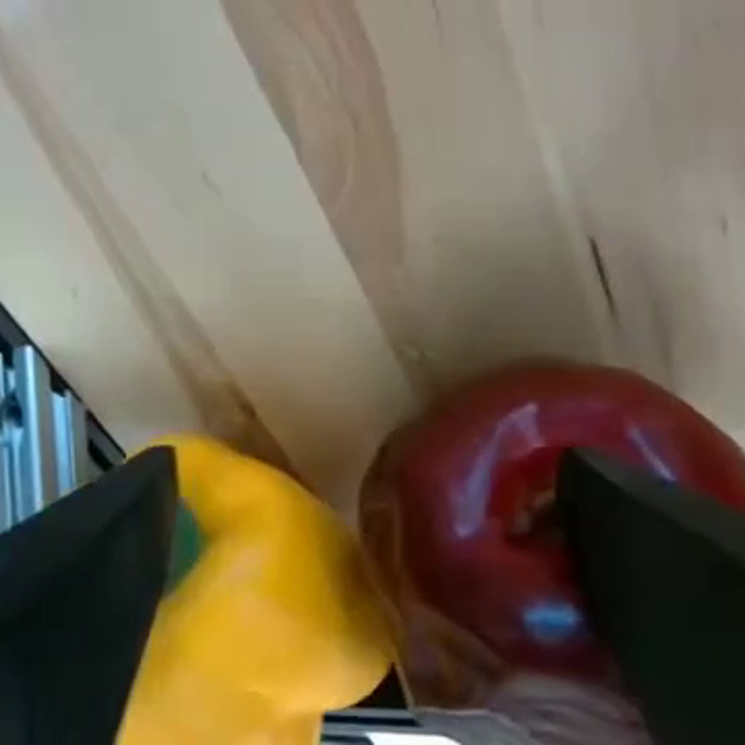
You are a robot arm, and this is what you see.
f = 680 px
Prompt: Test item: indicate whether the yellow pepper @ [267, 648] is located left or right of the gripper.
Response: left

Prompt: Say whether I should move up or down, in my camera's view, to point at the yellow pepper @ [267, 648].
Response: down

